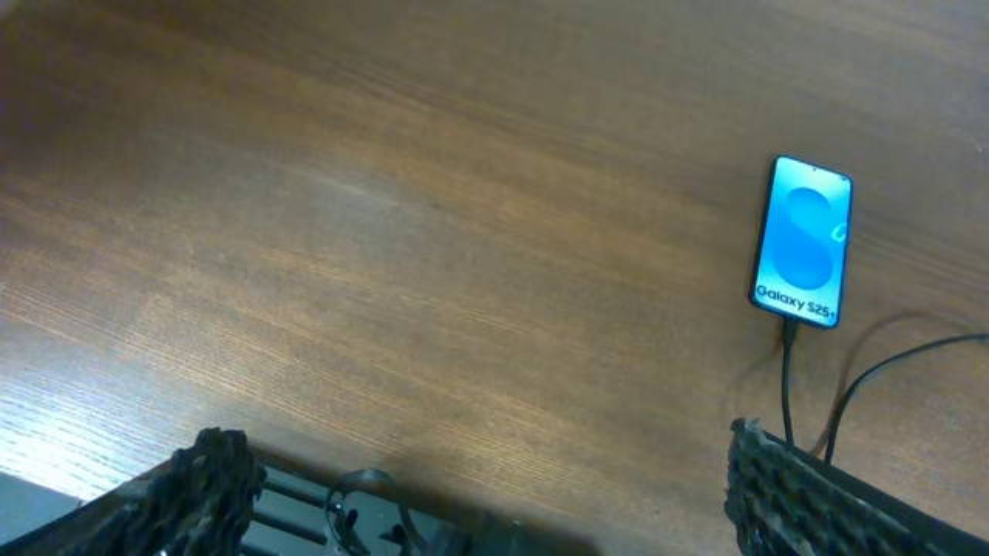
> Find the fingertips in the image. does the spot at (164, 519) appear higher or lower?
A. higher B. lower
B.
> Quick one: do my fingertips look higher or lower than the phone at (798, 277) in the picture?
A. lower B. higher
A.
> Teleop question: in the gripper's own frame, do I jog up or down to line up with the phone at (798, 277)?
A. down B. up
A.
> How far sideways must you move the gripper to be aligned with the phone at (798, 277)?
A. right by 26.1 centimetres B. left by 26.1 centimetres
A.
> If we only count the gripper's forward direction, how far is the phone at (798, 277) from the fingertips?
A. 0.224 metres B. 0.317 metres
B.
